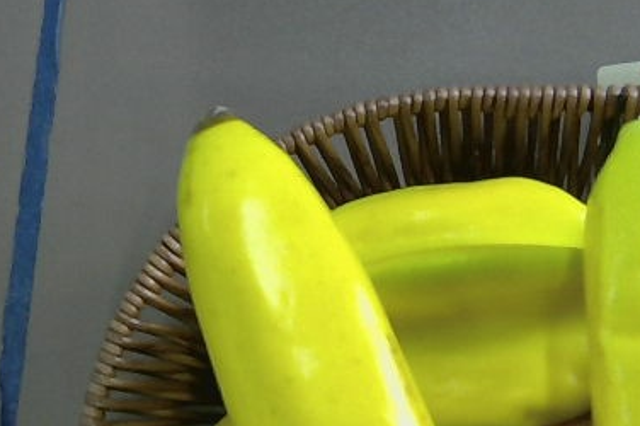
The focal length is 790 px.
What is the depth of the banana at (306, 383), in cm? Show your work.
Actual span ≈ 3.8 cm
Endpoints: (228, 411), (398, 351)
Span in the image = sqrt((398 - 228)^2 + (411 - 351)^2) = 180 px
Depth = focal length * actual span / span in the image = 790 * 3.8 / 180 = 16.7 cm
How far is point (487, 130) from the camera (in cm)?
23.0
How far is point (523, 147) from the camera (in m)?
0.230
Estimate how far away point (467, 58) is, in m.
0.274
